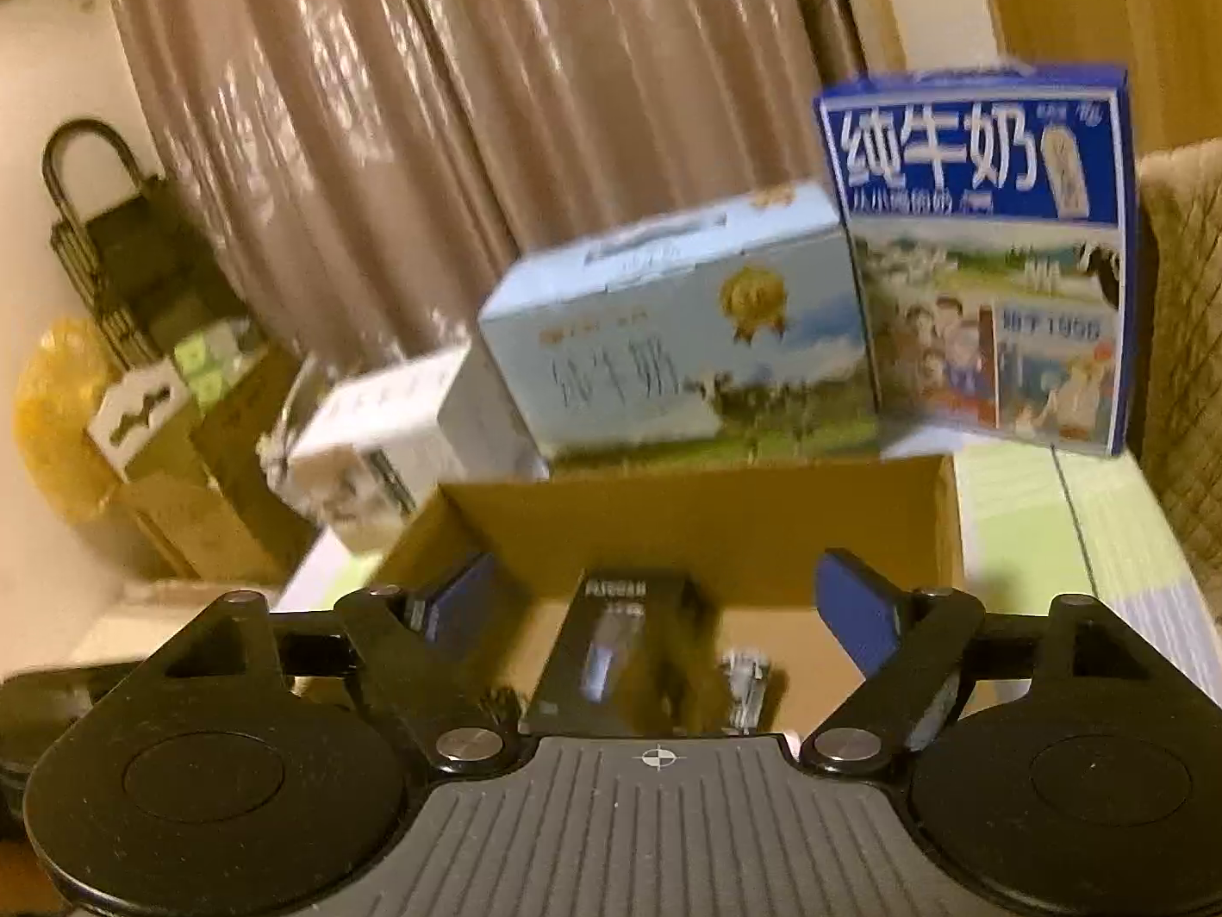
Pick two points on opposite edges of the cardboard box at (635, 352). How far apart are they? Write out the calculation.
True span ≈ 26.7 cm
Edge pixels: (504, 377), (860, 311)
Span in pixels = √((860 − 504)² + (377 − 311)²) = 362 px
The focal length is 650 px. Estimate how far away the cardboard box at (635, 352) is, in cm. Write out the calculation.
Depth = focal length × true span / span in pixels = 650 × 26.7 / 362 = 47.9 cm
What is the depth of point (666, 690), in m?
0.352
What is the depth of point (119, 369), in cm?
122.0
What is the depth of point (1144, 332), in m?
0.432
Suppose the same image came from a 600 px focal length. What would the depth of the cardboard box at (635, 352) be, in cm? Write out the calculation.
Depth = focal length × true span / span in pixels = 600 × 26.7 / 362 = 44.3 cm
